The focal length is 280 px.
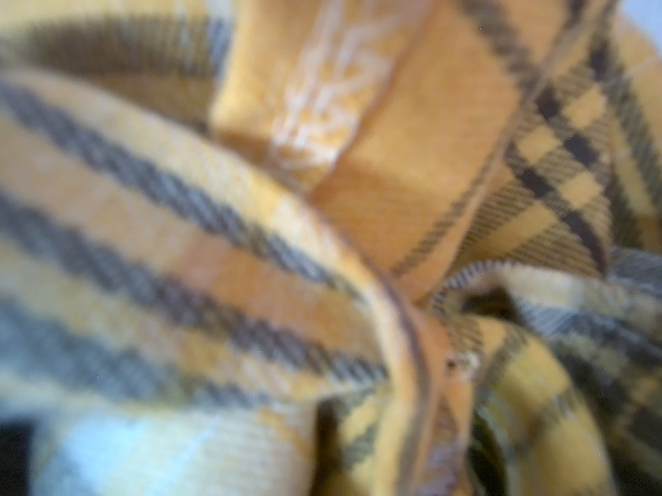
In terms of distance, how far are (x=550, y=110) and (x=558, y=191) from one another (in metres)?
0.019

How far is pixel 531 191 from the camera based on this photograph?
0.070 m

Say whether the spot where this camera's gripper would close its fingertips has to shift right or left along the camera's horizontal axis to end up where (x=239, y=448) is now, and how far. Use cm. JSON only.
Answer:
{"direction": "left", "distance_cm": 1.9}

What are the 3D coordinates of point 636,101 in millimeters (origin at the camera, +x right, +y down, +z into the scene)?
(79, -36, 70)

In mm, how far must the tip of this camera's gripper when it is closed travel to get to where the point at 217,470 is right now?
55

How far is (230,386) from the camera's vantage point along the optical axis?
2.02 inches

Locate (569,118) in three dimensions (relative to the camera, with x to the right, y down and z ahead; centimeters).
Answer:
(5.8, -2.9, 6.5)

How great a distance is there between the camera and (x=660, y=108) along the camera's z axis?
69 millimetres

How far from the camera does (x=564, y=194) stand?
0.068m

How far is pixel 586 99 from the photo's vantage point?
2.52 inches

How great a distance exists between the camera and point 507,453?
6.9 centimetres

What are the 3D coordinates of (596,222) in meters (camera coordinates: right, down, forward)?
(0.067, -0.006, 0.068)

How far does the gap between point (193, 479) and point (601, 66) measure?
115mm

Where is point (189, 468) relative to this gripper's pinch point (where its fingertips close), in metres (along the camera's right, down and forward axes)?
(-0.027, -0.016, -0.048)

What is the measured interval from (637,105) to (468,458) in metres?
0.097

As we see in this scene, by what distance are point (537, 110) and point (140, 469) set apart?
4.26 inches

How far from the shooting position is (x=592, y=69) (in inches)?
2.48

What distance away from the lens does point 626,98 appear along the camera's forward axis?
0.230 ft

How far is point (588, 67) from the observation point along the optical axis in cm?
6.3

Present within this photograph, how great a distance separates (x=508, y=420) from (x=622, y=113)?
8.0cm
